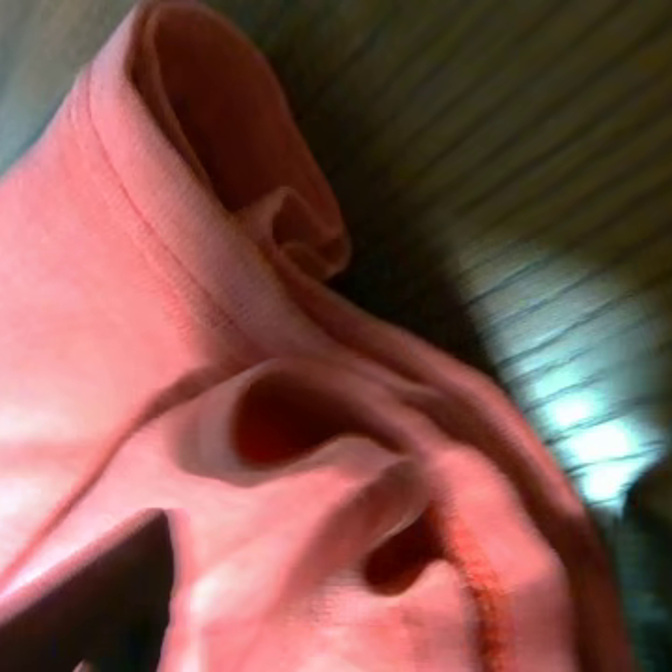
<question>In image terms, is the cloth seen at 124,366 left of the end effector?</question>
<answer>yes</answer>
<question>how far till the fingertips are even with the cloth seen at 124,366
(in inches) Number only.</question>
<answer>1.1</answer>
